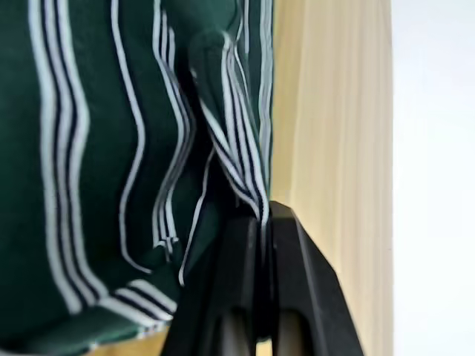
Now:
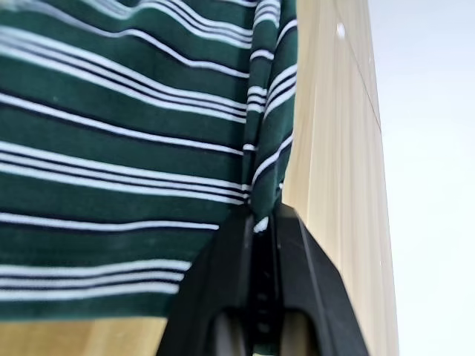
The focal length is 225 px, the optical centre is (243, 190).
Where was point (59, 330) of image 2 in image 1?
out of view
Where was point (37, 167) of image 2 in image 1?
out of view
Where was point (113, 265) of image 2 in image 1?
out of view
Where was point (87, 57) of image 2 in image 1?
out of view
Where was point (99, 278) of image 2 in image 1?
out of view
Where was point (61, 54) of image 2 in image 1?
out of view
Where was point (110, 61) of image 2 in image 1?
out of view
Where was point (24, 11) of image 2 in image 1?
out of view
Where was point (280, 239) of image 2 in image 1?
on the gripper
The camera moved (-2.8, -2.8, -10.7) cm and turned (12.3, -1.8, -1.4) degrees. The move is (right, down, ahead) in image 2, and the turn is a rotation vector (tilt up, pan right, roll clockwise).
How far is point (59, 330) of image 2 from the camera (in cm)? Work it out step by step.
Match in image 1: out of view, so can't triangulate
Depth by eye ≈ 9.6 cm
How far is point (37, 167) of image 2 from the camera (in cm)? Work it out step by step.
Match in image 1: out of view, so can't triangulate
Depth by eye ≈ 9.4 cm
